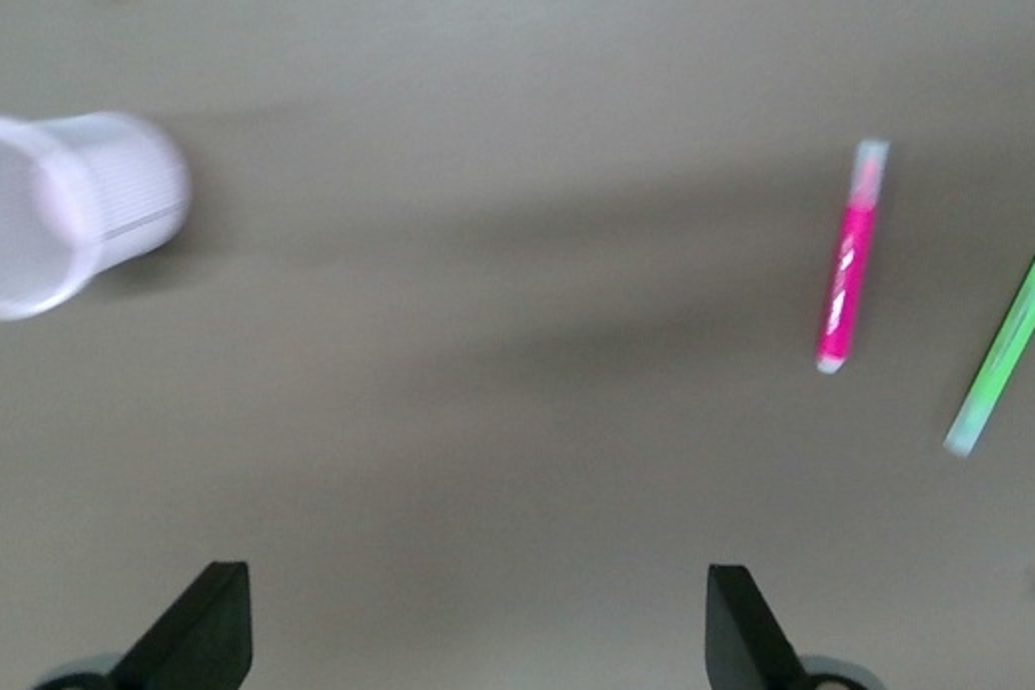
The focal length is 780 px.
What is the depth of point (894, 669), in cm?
51.2
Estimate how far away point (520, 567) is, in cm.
49.7
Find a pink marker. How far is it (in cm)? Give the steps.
Position in the image: (850, 281)
Edge pixels: (828, 373), (875, 140)
Size in pixels = √((875 - 828)² + (373 - 140)²) = 238 px
True size ≈ 13.5 cm
Distance = focal length × true size / size in pixels = 780 × 13.5 / 238 = 44.2 cm
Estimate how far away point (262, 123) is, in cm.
42.4
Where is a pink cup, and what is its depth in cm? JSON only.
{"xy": [34, 209], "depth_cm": 42.5}
